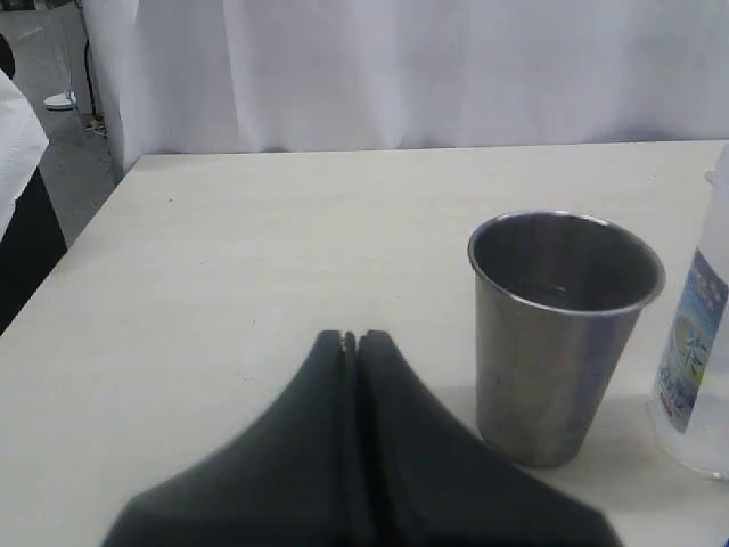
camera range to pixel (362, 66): 631 millimetres
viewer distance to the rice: no rice visible
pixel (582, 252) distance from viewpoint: 304 millimetres
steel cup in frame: yes
